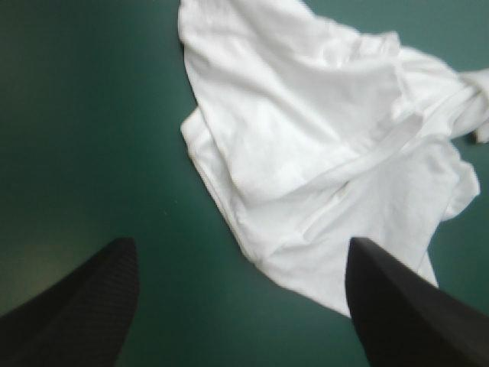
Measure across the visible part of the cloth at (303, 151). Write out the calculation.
Actual span ≈ 26.3 cm
Endpoints: (191, 115), (466, 205)
Span in pixels = sqrt((466 - 191)^2 + (205 - 115)^2) = 289 px
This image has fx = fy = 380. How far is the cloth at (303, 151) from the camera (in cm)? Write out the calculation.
Depth = focal length * actual span / span in pixels = 380 * 26.3 / 289 = 34.6 cm
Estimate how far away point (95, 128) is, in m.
0.335
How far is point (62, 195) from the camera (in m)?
0.322
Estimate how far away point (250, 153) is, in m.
0.313
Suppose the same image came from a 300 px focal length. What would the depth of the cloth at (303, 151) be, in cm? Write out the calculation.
Depth = focal length * actual span / span in pixels = 300 * 26.3 / 289 = 27.3 cm
